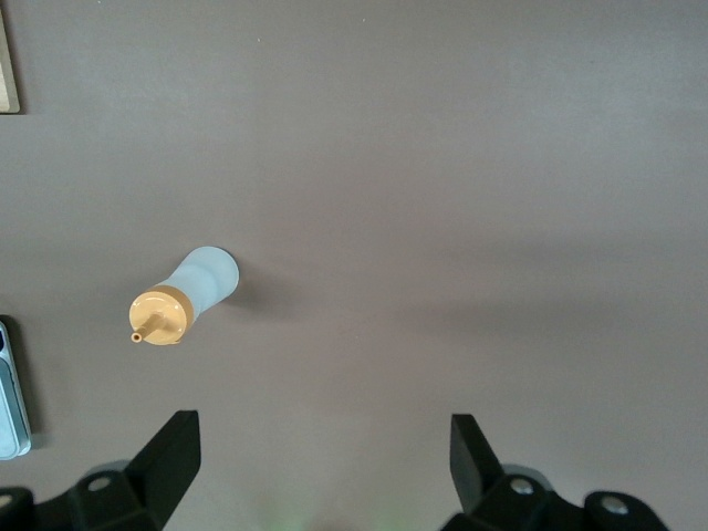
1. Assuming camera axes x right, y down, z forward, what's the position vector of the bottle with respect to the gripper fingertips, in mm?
[-151, -47, 292]
